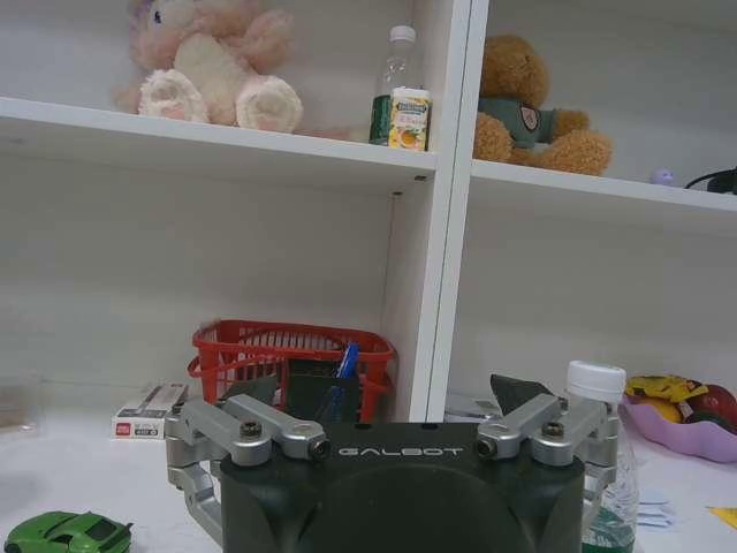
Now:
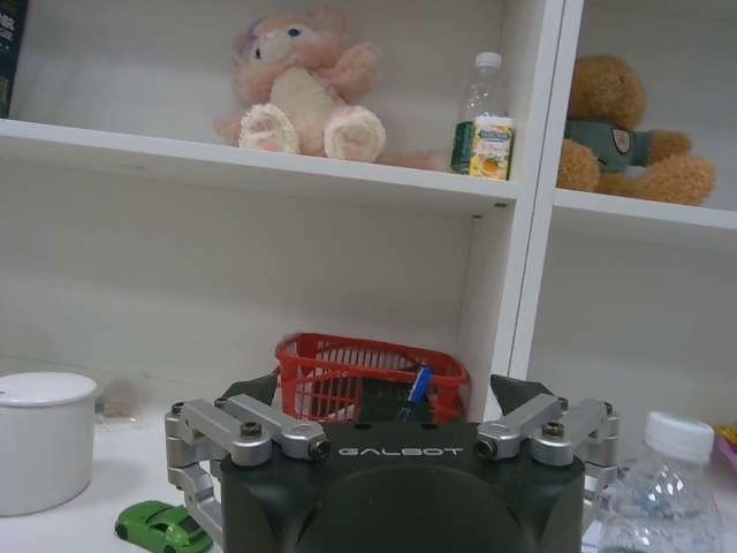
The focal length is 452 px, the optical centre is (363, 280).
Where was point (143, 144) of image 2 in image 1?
[20, 109]
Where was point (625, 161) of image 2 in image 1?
[533, 138]
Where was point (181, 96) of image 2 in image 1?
[68, 62]
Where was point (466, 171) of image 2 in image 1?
[386, 144]
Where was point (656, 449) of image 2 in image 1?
[576, 397]
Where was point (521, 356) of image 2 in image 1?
[445, 328]
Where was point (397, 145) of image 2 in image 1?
[314, 121]
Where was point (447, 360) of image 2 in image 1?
[374, 338]
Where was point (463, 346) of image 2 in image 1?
[389, 322]
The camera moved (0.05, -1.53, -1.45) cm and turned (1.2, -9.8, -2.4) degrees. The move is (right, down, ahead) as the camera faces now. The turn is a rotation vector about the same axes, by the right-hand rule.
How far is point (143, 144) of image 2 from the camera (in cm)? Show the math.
In image 1: (20, 109)
Lens distortion: small
Without the rotation = (20, 109) rotated by (-1.2, 9.8, 2.4) degrees = (137, 125)
Shift in y = 125 - 144 = -19 px
Pixels from centre = 125 - 280 = -155 px
Depth = (focal length × move down - pixels from centre × move ahead) / shift = (452 × (-1.53) - (-155) × (-1.45)) / (-19) = (-691.56 - 224.75) / (-19) = -916.31 / (-19) = 48.2 cm
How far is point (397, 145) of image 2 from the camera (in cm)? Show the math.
In image 1: (314, 121)
Lens distortion: small
Without the rotation = (314, 121) rotated by (-1.2, 9.8, 2.4) degrees = (398, 132)
Shift in y = 132 - 145 = -13 px
Pixels from centre = 132 - 280 = -148 px
Depth = (focal length × move down - pixels from centre × move ahead) / shift = (452 × (-1.53) - (-148) × (-1.45)) / (-13) = (-691.56 - 214.6) / (-13) = -906.16 / (-13) = 69.7 cm
